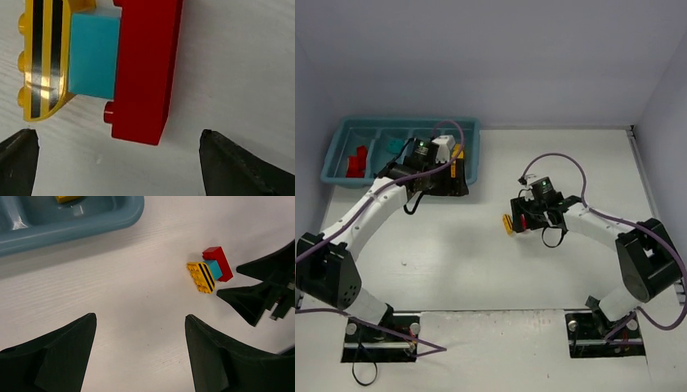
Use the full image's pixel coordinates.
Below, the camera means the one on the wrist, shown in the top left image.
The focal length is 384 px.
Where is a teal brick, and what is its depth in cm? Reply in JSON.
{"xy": [94, 55], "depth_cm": 14.4}
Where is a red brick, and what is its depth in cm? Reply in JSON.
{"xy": [148, 59], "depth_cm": 14.0}
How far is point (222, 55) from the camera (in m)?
0.164
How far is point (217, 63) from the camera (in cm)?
16.5
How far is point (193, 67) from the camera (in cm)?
16.8
